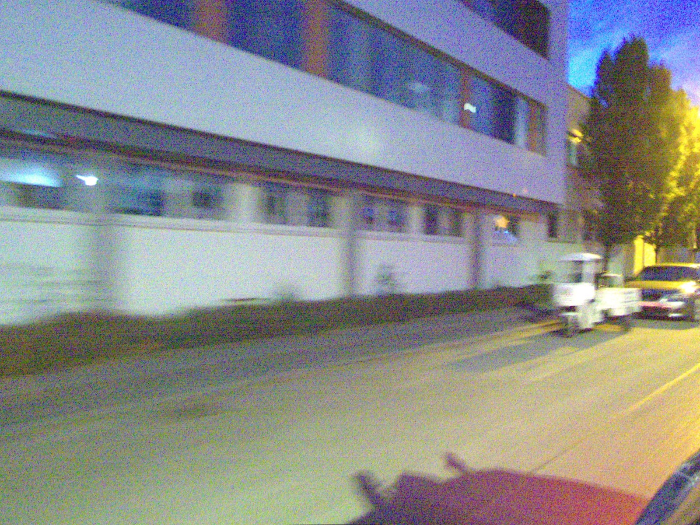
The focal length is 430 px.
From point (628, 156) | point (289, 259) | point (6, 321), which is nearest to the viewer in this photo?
point (6, 321)

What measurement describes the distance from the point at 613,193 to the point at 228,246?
16367mm

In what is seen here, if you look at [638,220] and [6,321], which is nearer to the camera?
[6,321]

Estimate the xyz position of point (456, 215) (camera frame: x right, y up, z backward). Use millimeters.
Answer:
(3662, 1565, -15056)

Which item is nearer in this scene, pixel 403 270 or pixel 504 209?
pixel 403 270

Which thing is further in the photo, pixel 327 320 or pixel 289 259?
pixel 289 259

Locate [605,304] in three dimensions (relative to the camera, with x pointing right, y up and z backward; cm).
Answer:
(541, -85, -937)

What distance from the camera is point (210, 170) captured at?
28.8ft

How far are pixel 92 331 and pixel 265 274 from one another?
409 cm

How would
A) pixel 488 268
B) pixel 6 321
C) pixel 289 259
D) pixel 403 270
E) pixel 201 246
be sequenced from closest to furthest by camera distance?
pixel 6 321 < pixel 201 246 < pixel 289 259 < pixel 403 270 < pixel 488 268

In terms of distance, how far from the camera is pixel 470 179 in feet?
42.8

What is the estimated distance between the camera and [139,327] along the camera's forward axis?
6.35 m

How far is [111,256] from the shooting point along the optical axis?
7.12 m

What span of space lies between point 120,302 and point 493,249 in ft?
40.3

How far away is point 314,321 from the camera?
791 cm

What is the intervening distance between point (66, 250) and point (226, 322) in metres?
2.92

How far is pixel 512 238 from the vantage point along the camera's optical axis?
16723mm

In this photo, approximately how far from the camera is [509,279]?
16.5 metres

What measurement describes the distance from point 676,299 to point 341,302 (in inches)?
336

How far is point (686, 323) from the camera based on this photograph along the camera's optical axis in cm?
1056

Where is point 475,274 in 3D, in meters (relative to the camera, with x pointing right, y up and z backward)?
(4.14, -0.37, -14.43)

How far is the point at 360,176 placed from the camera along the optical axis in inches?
405

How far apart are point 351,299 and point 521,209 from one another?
9.76 meters
